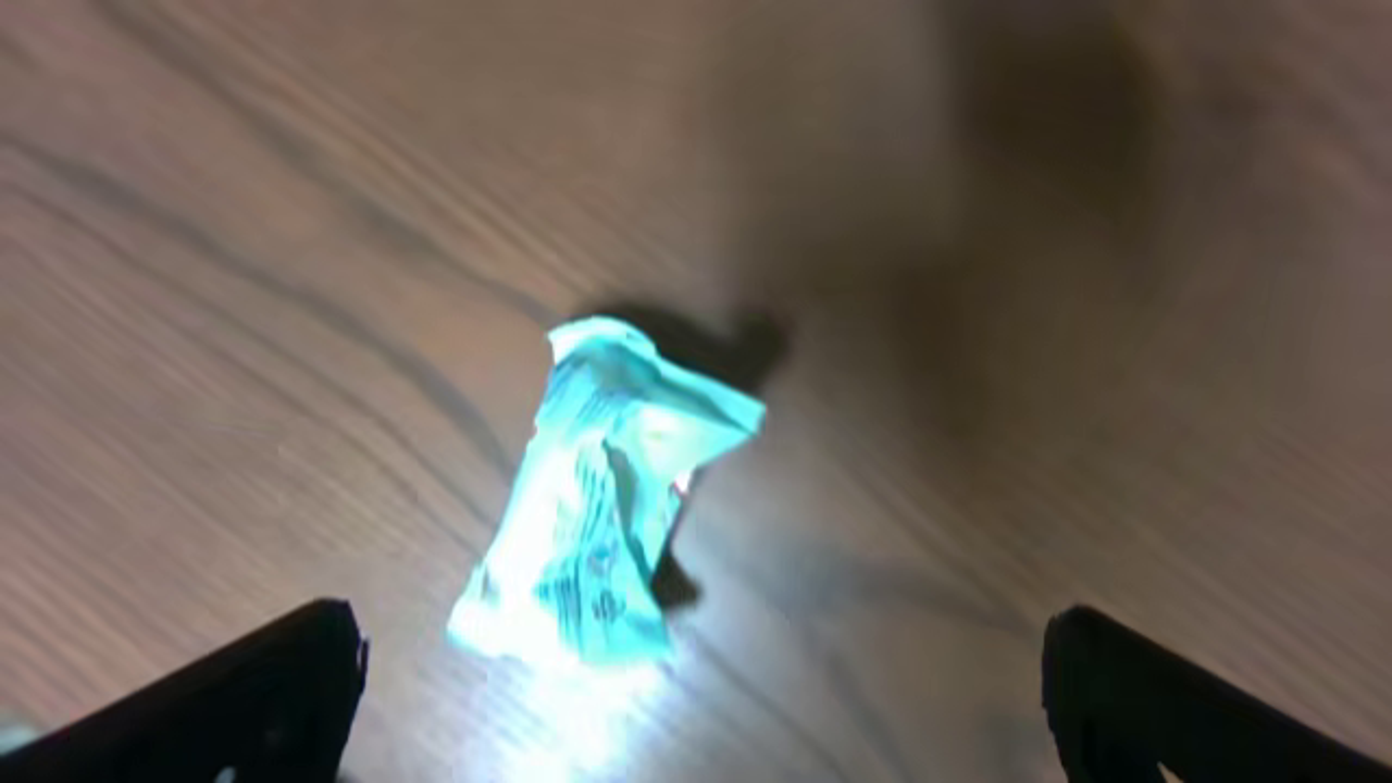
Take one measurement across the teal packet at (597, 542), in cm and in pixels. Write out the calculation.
Real span ≈ 10.1 cm
Opposite edges: (555, 662), (661, 360)
Span in pixels = √((661 − 555)² + (662 − 360)²) = 320 px
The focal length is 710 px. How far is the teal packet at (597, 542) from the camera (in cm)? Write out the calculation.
Distance = focal length × real span / span in pixels = 710 × 10.1 / 320 = 22.4 cm
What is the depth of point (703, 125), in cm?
25.5
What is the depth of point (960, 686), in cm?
24.7
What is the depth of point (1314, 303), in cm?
23.5
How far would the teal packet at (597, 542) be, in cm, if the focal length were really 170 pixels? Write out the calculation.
Distance = focal length × real span / span in pixels = 170 × 10.1 / 320 = 5.4 cm
